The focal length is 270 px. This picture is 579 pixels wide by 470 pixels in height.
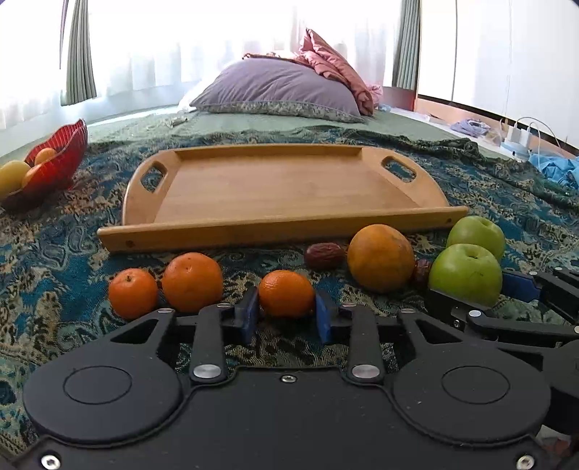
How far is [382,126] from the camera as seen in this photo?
0.843 meters

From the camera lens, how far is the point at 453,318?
0.119 meters

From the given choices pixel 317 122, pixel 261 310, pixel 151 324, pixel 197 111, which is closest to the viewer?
pixel 151 324

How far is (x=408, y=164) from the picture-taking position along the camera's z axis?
0.347 m

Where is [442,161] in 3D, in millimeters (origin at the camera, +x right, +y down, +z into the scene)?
(340, -147, 517)

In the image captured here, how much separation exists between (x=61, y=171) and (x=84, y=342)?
0.307 meters

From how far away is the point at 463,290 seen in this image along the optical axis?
0.140 metres

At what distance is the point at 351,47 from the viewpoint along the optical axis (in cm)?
146.5

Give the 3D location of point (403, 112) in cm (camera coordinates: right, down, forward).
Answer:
(68.3, -68.0, 139.4)

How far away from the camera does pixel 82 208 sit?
27.4 cm

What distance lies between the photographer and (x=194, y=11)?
1171 millimetres

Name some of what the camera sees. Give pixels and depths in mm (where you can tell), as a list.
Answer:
- purple pillow (278, 90): 920 mm
- small mandarin (286, 293): 138 mm
- red bowl (58, 163)
- brown date (323, 255): 197 mm
- empty wooden tray (275, 191): 310 mm

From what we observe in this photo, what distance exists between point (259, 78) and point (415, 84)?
1219mm

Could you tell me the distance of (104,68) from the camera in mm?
1193

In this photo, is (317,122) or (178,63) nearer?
(317,122)

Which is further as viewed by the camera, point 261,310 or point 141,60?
point 141,60

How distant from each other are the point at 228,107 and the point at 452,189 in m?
0.873

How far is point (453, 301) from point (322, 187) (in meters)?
0.221
